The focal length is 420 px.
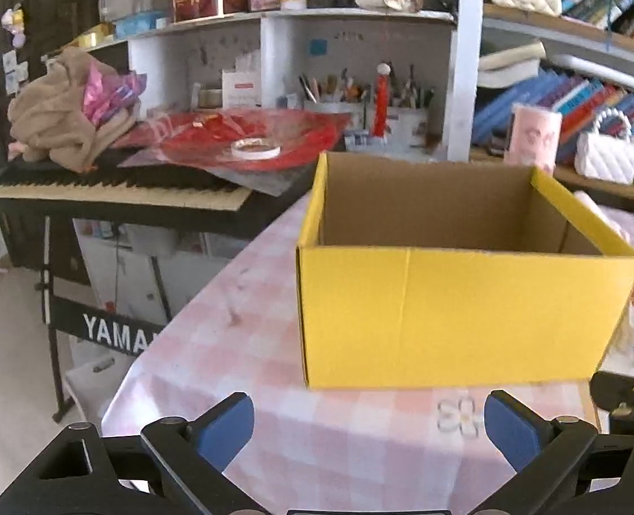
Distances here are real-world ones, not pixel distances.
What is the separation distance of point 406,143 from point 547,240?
56.4 centimetres

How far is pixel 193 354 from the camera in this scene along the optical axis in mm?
341

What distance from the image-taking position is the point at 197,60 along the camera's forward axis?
1133 mm

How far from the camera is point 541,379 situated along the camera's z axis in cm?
28.7

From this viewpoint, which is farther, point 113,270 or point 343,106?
point 113,270

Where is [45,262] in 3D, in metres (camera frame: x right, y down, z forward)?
(-0.830, -0.005, 1.078)

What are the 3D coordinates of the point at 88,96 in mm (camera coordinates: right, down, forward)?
(-585, -414, 890)

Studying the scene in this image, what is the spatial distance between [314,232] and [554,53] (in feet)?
2.389

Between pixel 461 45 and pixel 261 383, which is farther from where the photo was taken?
pixel 461 45

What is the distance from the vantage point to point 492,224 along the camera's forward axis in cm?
44.6

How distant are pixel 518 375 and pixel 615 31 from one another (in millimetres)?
754

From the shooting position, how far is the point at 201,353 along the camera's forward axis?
0.340 m

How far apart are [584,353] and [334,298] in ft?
0.666

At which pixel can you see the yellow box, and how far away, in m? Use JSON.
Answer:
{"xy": [454, 313], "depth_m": 0.260}

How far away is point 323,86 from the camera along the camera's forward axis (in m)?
1.006

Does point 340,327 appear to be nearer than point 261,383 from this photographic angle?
Yes

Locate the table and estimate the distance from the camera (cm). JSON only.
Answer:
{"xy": [235, 324], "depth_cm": 37.4}

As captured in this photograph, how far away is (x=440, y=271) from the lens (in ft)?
0.804

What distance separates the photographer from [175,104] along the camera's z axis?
1.134 meters
